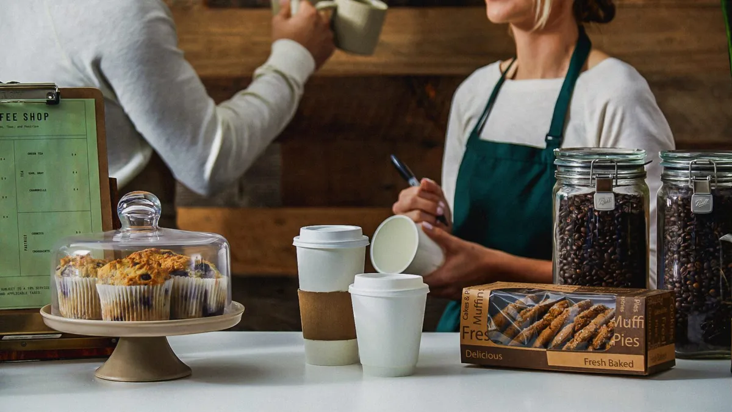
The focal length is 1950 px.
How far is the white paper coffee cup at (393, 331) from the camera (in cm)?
222.2
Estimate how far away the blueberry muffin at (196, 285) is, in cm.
220.9
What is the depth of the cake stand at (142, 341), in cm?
222.6
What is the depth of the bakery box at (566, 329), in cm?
223.0
